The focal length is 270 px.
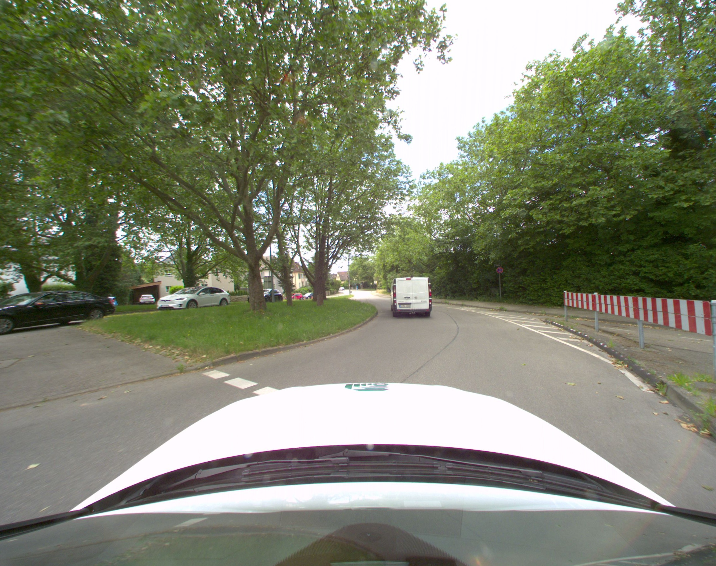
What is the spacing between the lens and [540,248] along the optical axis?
16043 mm

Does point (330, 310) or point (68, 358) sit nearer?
point (68, 358)

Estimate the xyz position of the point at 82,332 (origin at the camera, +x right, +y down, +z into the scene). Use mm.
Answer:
(-8496, 1537, 8103)

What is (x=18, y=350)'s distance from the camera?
5961mm

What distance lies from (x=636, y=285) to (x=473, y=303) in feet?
28.7

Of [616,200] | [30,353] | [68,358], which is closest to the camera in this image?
[68,358]

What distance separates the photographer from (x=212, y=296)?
60.5ft

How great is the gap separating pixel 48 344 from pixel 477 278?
22.9m

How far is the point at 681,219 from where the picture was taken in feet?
33.1

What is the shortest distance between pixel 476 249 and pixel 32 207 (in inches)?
1074

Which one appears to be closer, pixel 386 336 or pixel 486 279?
pixel 386 336

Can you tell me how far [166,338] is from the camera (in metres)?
6.30

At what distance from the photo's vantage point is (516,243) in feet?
53.7

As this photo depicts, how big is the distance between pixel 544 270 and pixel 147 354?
1816 cm

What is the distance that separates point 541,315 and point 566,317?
2313mm

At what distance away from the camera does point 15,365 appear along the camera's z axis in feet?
15.7

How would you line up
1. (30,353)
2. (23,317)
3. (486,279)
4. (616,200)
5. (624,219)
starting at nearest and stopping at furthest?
1. (30,353)
2. (23,317)
3. (616,200)
4. (624,219)
5. (486,279)

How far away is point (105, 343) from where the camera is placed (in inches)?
258

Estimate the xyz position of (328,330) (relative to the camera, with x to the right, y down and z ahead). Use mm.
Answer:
(-1111, 1537, 8532)

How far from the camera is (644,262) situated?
1319 cm

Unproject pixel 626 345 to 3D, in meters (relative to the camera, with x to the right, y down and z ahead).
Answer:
(6.08, 1.45, 6.19)

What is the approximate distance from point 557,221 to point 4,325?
21635 millimetres
